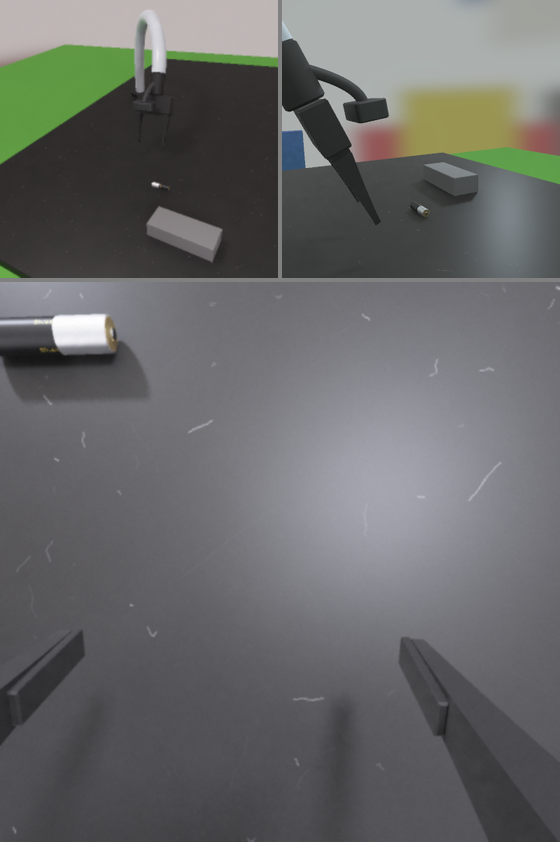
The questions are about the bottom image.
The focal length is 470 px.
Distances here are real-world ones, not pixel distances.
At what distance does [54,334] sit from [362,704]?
7.27 inches

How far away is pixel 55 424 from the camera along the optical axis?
0.194m

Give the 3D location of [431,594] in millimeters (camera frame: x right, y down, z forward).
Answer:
(57, 12, 178)

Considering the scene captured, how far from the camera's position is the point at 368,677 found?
0.174 meters

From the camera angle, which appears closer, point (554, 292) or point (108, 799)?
point (108, 799)

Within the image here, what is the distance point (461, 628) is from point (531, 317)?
0.132 metres

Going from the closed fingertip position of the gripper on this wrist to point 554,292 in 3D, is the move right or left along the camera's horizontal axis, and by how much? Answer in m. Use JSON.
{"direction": "right", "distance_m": 0.124}

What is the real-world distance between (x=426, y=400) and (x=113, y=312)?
13.7 centimetres

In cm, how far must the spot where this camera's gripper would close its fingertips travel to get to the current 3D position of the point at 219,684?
6.2

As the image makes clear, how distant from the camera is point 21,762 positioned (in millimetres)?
172

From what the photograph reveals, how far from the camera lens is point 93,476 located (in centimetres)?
19.0

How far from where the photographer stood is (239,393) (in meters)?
0.194

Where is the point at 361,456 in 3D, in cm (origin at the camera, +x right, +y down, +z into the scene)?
(3.2, -4.2, 18.8)

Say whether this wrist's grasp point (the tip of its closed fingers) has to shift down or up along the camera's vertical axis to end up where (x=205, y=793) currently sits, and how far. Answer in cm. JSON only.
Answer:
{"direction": "down", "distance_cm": 6.1}

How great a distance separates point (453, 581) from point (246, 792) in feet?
0.354

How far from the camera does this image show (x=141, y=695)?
175 mm

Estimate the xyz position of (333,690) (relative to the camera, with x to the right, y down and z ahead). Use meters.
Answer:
(0.020, 0.047, 0.173)

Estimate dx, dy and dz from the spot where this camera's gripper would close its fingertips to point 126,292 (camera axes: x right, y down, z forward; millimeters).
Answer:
(-56, -137, 83)

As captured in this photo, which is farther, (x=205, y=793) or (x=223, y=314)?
(x=223, y=314)

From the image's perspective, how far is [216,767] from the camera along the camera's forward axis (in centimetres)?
17.0

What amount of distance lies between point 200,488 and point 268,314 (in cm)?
8.0

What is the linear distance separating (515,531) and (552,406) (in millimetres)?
54

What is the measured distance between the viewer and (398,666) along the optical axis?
17.4 centimetres

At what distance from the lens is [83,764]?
0.172 metres
